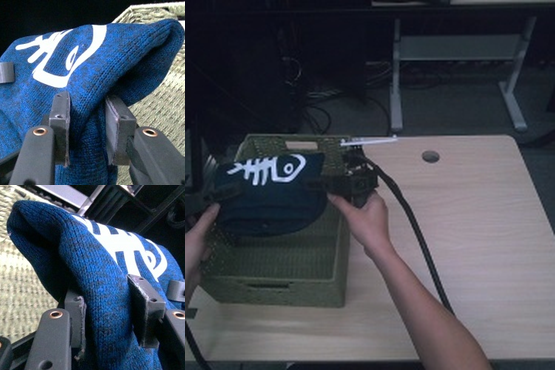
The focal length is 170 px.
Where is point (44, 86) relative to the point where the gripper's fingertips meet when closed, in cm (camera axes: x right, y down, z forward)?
(-3.0, -1.1, 1.4)

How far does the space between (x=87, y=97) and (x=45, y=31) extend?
84.4cm

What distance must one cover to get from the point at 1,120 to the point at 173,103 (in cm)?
26.3

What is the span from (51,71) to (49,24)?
0.789 metres

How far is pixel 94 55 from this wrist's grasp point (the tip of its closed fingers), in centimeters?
3.3

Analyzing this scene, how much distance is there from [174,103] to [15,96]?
0.250 meters

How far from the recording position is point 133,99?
4.34 inches

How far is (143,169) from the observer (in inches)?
2.57

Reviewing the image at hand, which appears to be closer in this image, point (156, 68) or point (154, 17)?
point (156, 68)

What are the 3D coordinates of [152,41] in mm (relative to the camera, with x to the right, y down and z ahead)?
(29, -25, 87)

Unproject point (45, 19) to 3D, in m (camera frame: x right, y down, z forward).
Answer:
(-0.232, -0.364, 0.808)

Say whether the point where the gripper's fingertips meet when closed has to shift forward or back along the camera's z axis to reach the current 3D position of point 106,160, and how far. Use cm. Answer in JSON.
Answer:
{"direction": "back", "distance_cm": 2.1}

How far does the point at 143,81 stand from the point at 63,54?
6.7cm

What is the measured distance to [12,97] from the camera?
16.3 centimetres

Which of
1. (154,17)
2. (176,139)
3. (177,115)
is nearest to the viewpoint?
(176,139)

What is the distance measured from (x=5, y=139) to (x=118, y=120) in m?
0.108

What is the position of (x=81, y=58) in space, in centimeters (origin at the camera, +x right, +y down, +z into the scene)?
(-0.7, -2.1, 10.2)

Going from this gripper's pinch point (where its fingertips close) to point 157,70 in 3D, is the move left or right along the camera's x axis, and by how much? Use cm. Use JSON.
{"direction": "right", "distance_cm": 4.5}

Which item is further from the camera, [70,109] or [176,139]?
[176,139]

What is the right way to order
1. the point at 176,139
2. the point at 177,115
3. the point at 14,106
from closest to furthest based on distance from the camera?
the point at 14,106
the point at 176,139
the point at 177,115

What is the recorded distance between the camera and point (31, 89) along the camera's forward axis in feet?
0.424

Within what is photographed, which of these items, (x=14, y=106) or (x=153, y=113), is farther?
(x=153, y=113)

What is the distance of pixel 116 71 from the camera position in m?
0.085

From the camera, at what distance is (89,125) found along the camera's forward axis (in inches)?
3.48

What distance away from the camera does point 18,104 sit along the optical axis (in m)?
0.145

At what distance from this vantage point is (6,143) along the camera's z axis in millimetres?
131

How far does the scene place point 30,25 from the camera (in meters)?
0.785
